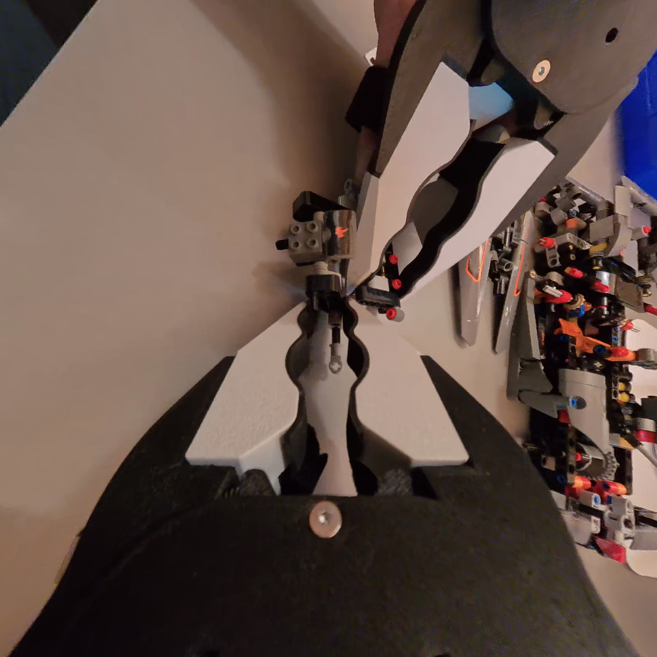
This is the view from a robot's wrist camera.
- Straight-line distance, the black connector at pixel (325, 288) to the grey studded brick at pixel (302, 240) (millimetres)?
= 26
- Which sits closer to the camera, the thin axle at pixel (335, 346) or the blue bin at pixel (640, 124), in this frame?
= thin axle
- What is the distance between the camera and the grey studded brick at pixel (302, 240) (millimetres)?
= 126
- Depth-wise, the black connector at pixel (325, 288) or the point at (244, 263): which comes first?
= black connector at pixel (325, 288)
